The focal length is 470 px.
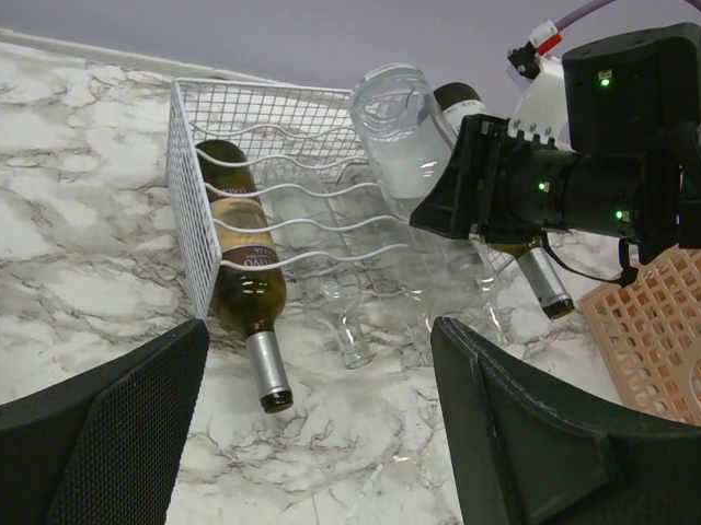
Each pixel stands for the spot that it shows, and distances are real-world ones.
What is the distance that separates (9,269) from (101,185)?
0.133 m

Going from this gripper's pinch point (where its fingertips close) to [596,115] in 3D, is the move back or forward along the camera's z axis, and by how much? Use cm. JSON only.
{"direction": "forward", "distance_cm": 13.0}

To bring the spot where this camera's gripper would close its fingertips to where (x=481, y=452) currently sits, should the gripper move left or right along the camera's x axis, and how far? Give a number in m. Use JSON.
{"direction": "right", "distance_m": 0.038}

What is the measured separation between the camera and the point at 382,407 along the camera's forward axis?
495 millimetres

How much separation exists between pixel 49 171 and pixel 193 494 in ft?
1.222

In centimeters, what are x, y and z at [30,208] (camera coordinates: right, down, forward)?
(-32.8, -5.5, 47.6)

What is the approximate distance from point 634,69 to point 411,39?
1.697 feet

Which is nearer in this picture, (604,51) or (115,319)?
(604,51)

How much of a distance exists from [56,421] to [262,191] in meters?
0.516

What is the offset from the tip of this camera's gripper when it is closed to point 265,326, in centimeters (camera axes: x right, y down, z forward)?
(-6.9, 3.9, 28.8)

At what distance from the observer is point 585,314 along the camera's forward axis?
26.93 inches

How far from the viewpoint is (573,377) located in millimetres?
611

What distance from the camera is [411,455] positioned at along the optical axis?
0.477 m

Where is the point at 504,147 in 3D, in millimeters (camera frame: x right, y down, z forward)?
(119, -89, 370)

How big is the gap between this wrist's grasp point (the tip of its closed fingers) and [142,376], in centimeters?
6.1

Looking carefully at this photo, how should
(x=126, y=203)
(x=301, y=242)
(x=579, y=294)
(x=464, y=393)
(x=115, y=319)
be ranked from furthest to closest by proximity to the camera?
(x=579, y=294), (x=301, y=242), (x=126, y=203), (x=115, y=319), (x=464, y=393)

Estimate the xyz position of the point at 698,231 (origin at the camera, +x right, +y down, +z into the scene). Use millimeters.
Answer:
(197, -18, 270)

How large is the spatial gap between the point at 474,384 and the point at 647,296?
0.605 meters

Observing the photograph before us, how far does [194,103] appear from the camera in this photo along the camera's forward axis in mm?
641

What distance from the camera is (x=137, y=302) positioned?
0.463 meters

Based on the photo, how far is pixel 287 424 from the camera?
44.9cm

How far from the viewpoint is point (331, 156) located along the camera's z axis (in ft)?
2.231

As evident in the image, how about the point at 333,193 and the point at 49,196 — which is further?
the point at 333,193

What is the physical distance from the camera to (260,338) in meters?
0.426

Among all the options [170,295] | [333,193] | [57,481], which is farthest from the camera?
[333,193]

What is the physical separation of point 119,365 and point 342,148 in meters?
0.629

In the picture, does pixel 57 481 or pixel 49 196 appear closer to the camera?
pixel 57 481
